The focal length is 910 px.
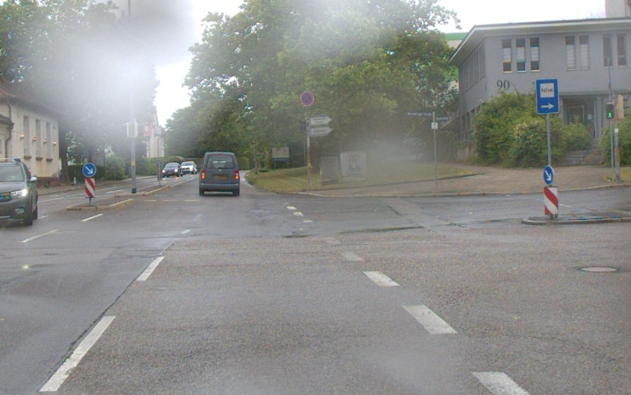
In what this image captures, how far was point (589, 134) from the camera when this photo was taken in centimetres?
4948

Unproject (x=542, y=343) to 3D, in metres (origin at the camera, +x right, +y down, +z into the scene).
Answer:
(1.92, 1.17, 7.88)

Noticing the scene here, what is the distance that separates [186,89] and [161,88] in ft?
29.6

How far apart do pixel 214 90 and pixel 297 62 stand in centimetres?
1431

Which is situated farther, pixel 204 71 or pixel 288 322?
pixel 204 71

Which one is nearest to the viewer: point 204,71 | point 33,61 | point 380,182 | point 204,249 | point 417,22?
point 204,249

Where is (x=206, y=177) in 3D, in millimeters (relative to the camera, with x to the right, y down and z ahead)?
(-4603, -791, 38532)

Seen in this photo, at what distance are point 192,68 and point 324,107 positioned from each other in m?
15.5

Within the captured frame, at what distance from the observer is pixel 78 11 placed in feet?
231

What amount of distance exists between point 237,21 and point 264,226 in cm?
3849

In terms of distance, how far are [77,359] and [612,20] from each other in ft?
183

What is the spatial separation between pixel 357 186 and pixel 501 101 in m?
15.5

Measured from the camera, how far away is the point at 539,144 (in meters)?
46.7

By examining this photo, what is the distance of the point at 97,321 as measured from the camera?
364 inches

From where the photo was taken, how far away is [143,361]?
7.38m

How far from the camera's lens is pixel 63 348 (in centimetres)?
776

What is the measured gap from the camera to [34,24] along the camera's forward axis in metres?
69.5

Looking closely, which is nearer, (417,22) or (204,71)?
(204,71)

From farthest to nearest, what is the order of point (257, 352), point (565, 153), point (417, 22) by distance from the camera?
1. point (417, 22)
2. point (565, 153)
3. point (257, 352)

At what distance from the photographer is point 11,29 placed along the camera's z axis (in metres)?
65.7

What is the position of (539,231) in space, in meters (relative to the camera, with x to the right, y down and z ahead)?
(4.57, 0.66, 18.99)

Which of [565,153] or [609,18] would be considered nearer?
[565,153]

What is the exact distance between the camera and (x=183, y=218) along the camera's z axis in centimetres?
2619
